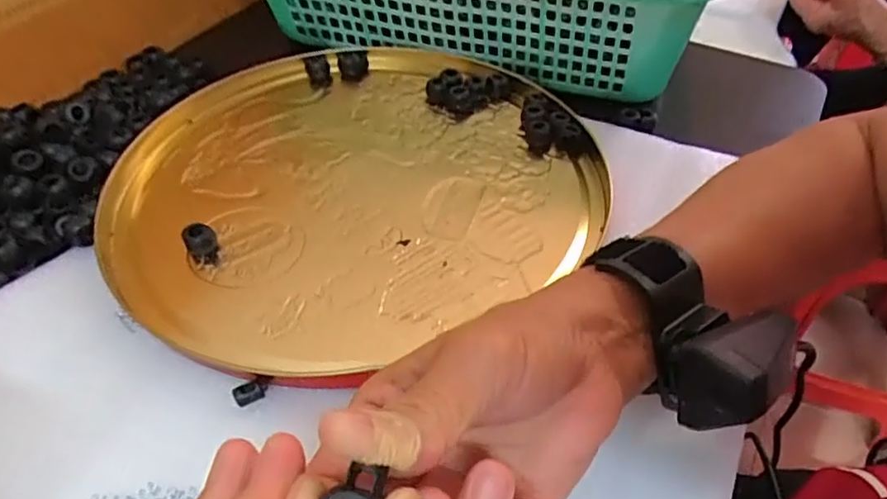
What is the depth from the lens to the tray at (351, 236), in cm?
38.5
